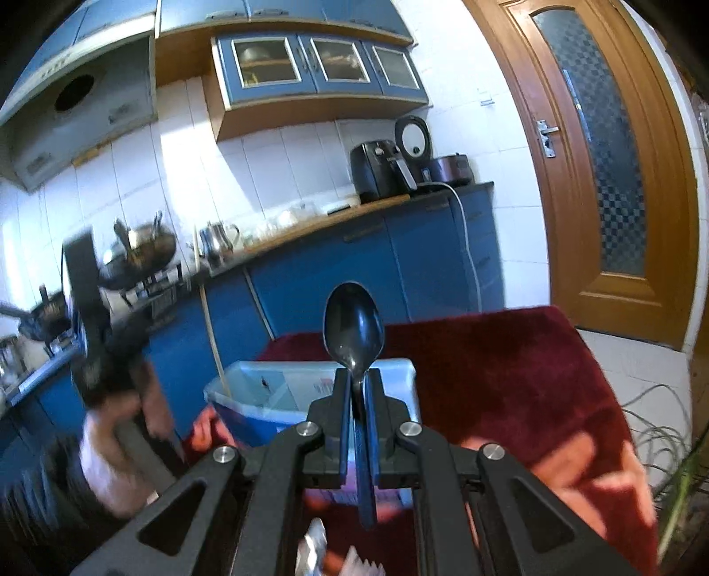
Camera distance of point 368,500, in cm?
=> 9.8 centimeters
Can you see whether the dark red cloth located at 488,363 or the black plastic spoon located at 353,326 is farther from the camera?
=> The dark red cloth
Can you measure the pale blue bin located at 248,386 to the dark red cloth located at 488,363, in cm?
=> 28.9 centimeters
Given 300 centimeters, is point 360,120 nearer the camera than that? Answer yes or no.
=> Yes
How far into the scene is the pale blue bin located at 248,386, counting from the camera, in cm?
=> 26.9 centimeters
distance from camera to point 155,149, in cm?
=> 76.9 centimeters
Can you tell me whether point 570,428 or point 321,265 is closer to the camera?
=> Point 570,428
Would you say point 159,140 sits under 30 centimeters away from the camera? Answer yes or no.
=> No
